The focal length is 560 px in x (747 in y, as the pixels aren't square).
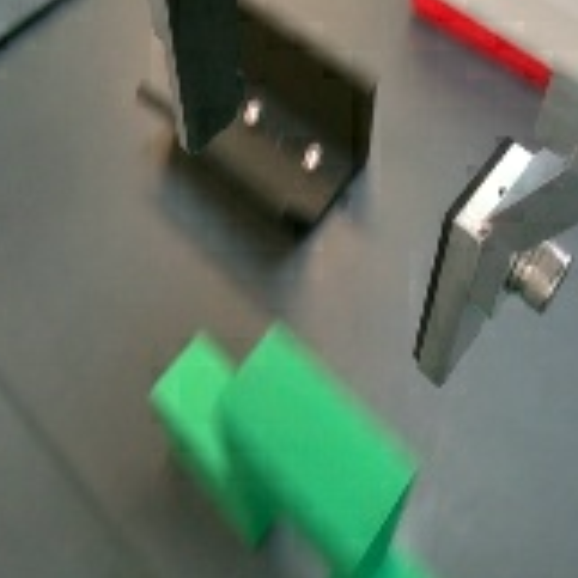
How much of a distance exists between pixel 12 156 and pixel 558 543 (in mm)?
375

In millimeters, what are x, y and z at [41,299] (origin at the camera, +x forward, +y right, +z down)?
(329, -146, 5)

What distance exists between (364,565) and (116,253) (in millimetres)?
229

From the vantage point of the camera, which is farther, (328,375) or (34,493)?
(328,375)

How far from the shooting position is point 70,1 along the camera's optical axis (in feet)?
1.515

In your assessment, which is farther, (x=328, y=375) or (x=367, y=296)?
(x=367, y=296)

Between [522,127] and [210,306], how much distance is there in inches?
9.11

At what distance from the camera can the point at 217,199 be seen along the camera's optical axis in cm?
36.2

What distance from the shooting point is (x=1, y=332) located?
319 millimetres

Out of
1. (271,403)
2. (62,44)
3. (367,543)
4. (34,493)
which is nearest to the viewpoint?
(367,543)

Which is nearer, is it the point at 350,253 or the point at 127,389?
the point at 127,389

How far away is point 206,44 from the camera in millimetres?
154

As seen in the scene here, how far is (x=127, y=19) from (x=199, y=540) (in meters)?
0.321

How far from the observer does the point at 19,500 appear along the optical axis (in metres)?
0.242

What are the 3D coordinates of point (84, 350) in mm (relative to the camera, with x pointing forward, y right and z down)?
(313, -115, 26)

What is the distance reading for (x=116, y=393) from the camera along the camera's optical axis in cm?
30.1

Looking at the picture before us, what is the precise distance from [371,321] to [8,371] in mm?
204

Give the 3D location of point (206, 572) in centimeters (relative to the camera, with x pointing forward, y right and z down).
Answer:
(25.7, -3.9, 10.0)

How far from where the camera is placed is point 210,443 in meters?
0.237

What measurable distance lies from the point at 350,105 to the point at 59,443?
22.3 centimetres

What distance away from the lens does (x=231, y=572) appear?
25.7 centimetres

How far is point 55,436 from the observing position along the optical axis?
0.949ft

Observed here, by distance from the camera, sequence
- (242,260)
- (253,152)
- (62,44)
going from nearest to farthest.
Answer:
1. (242,260)
2. (253,152)
3. (62,44)
